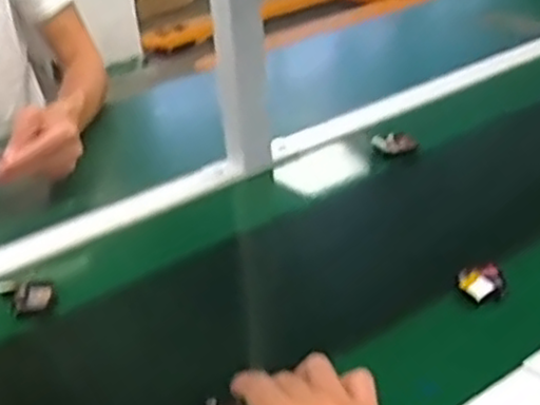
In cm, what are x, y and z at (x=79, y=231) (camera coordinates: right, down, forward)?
(-20.4, 3.1, 81.1)

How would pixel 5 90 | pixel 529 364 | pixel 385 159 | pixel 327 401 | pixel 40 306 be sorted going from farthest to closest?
pixel 5 90
pixel 385 159
pixel 40 306
pixel 529 364
pixel 327 401

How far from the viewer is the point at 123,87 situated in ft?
8.405

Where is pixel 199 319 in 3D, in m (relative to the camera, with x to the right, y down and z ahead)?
(-0.118, 0.197, 1.284)

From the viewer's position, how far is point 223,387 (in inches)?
49.29

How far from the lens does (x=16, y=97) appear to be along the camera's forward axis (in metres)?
1.032

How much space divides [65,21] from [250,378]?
2.234 ft

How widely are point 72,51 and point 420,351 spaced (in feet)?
2.066

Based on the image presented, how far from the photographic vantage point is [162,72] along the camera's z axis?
2.640m

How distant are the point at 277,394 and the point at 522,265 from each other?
10.50 inches

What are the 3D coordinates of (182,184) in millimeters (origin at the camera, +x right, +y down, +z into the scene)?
(-95, -20, 830)

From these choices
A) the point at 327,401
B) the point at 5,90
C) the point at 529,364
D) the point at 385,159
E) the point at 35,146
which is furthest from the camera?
the point at 5,90

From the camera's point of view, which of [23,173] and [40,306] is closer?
[40,306]

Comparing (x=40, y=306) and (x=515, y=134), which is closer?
(x=40, y=306)

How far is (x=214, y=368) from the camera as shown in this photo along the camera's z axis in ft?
4.212

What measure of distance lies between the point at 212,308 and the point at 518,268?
71.9 cm

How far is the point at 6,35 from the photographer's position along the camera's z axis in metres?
1.001

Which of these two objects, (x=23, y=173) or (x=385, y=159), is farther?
(x=385, y=159)

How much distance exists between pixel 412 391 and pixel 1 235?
489mm

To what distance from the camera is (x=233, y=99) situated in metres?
0.822

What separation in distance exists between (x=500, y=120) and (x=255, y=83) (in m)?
0.255

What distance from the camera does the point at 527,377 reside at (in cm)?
56.0

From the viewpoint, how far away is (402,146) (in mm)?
875
